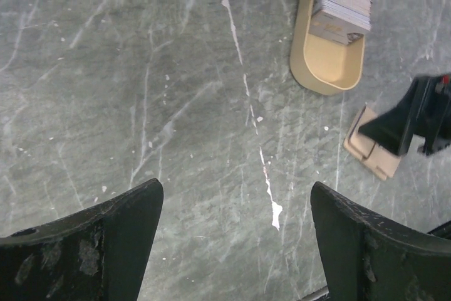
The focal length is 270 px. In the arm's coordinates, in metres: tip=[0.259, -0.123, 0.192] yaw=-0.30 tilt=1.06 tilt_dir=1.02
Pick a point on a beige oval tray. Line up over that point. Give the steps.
Beige oval tray: pixel (326, 62)
Going straight down, the gripper lands at: (177, 183)
Gap right in the picture ≈ 0.213 m
Gap up in the picture ≈ 0.187 m
Picture right, in the arm's axes = (cos(yaw), sin(yaw)) = (cos(-0.30), sin(-0.30)) = (0.955, -0.296)
Picture up, in the arm's axes = (-sin(yaw), cos(yaw)) = (0.296, 0.955)
Move = gap right * picture right + gap up * picture up = 0.213 * (0.955, -0.296) + 0.187 * (0.296, 0.955) = (0.259, 0.116) m
Goal = tip + move = (0.259, -0.123) + (0.259, 0.116) = (0.518, -0.007) m
Distance to move = sqrt(0.259^2 + 0.116^2) = 0.284 m
Already lined up (within 0.02 m)? 0.284 >= 0.02, so no
